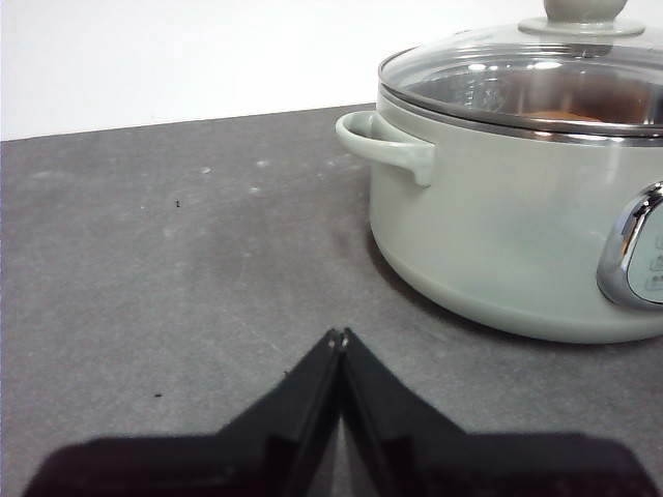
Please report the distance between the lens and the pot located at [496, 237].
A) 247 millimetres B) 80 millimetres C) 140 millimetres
A

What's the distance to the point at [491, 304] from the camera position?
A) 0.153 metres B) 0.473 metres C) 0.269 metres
C

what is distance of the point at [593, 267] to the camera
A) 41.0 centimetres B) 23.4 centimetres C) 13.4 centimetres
B

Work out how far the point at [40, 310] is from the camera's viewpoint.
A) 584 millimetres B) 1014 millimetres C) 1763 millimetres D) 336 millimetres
D

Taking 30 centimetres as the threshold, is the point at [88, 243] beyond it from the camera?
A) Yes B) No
A

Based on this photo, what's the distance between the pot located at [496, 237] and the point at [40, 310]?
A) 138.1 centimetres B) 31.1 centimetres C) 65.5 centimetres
B

